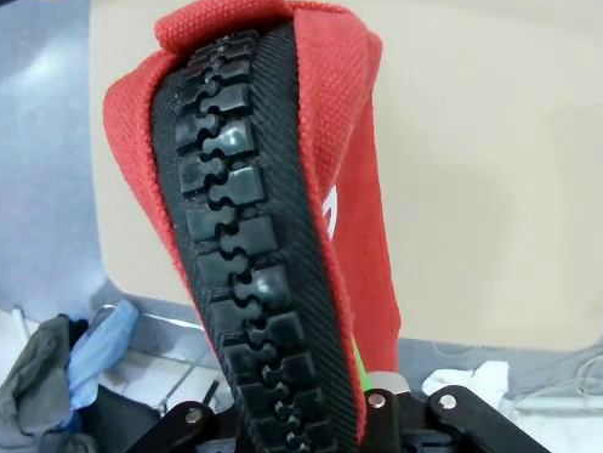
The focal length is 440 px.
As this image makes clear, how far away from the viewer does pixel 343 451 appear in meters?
0.076

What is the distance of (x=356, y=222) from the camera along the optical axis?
0.500ft

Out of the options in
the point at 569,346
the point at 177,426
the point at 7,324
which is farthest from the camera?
the point at 7,324

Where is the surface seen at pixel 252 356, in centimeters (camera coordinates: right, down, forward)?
(-0.8, 2.1, 6.9)

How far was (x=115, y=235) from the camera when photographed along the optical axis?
0.476 m

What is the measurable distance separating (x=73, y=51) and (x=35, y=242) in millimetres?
844

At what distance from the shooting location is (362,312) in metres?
0.161

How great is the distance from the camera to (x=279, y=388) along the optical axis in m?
0.070

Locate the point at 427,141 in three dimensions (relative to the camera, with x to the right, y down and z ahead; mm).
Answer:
(116, -77, 386)

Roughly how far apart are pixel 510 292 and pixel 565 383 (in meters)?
1.374

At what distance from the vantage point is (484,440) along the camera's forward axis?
8.4 cm

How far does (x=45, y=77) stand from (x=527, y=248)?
1.644 m

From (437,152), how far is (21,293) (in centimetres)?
209.5

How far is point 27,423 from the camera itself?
3.795 ft

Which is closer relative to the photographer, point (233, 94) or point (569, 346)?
point (233, 94)

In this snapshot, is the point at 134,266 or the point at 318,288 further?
the point at 134,266

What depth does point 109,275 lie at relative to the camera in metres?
0.498

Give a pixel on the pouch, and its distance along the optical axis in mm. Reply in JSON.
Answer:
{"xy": [295, 222], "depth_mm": 66}
